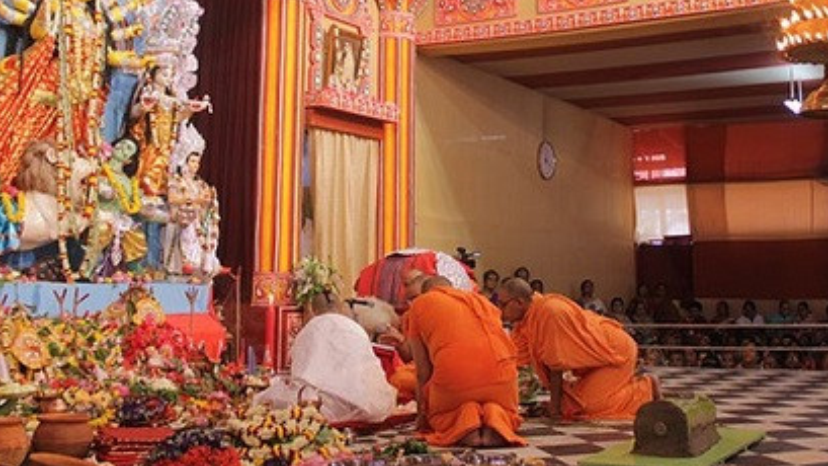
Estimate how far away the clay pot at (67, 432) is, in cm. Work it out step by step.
Edge pixels: (31, 436), (94, 435)
Physical size ≈ 21.6 cm
Size in pixels = √((94 − 31)² + (436 − 435)²) = 63 px
Focal length ≈ 990 px
Distance from the camera = focal length × physical size ÷ size in pixels = 990 × 21.6 ÷ 63 = 339.4 cm
